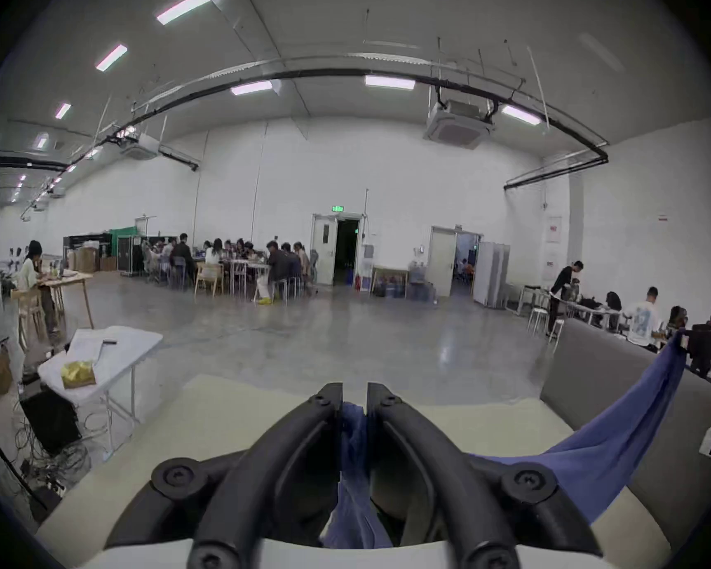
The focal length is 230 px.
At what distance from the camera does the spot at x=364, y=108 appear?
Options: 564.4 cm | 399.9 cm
564.4 cm
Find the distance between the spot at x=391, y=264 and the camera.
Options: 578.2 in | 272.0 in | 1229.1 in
272.0 in
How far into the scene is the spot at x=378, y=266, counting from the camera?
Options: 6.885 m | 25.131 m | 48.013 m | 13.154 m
6.885 m
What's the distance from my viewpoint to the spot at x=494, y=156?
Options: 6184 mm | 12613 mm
6184 mm
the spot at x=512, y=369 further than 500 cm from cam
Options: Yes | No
No
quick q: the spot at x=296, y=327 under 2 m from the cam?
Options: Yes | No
No
